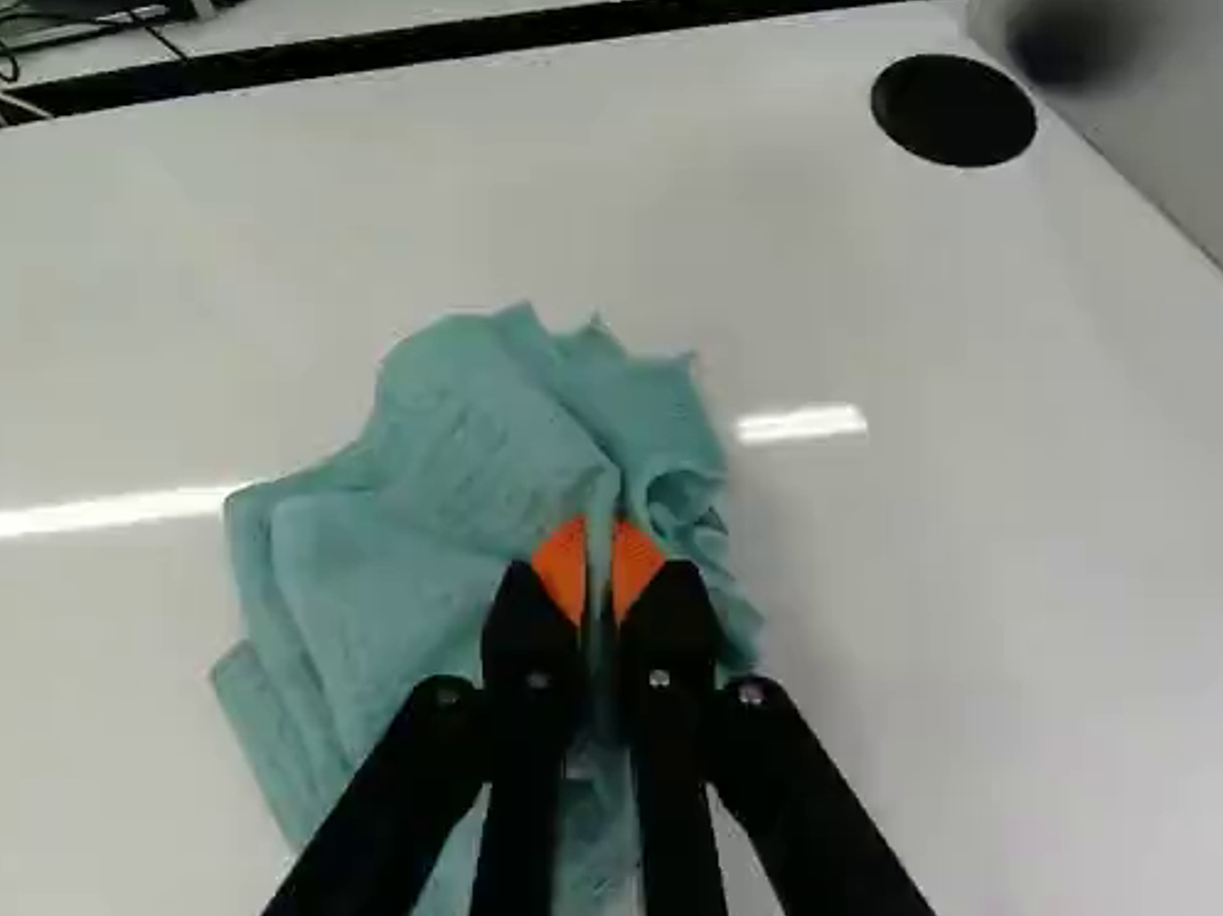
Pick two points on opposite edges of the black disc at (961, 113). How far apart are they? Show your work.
True span ~ 9.0 cm
Edge pixels: (872, 95), (1036, 128)
Apparent span = sqrt((1036 - 872)**2 + (128 - 95)**2) = 167 px
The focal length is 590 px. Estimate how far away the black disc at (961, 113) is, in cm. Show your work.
Depth = focal length * true span / apparent span = 590 * 9.0 / 167 = 31.8 cm
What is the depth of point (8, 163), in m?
0.33
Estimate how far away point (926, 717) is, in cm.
20.8
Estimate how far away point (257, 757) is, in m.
0.20
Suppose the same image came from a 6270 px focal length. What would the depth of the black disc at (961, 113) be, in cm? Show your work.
Depth = focal length * true span / apparent span = 6270 * 9.0 / 167 = 337.9 cm
